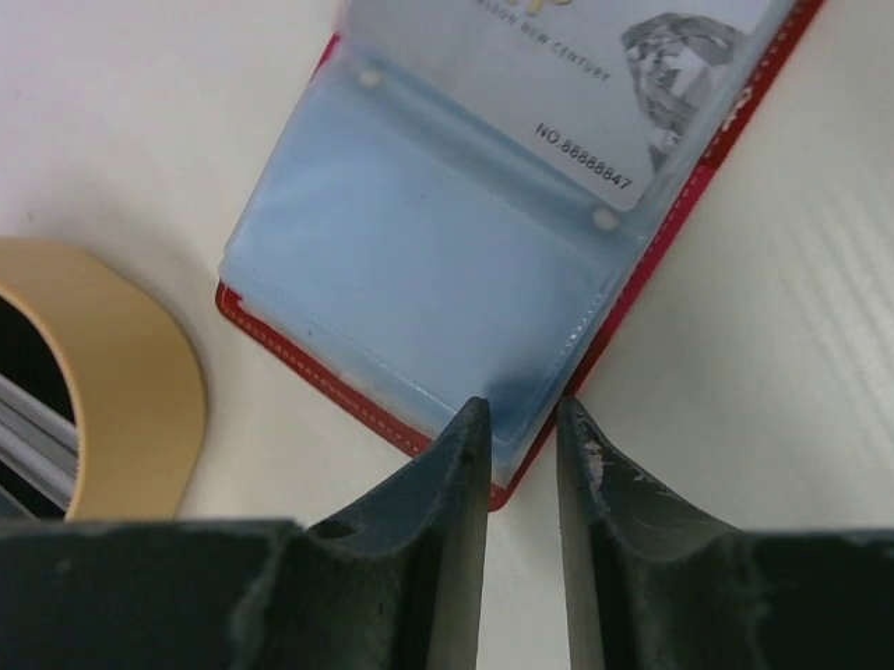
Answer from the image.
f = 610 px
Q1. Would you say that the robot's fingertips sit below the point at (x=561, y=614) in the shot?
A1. No.

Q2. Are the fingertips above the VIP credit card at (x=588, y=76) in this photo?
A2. No.

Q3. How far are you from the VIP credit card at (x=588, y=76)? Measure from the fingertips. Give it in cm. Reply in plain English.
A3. The VIP credit card at (x=588, y=76) is located 7.9 cm from the end effector's fingertips.

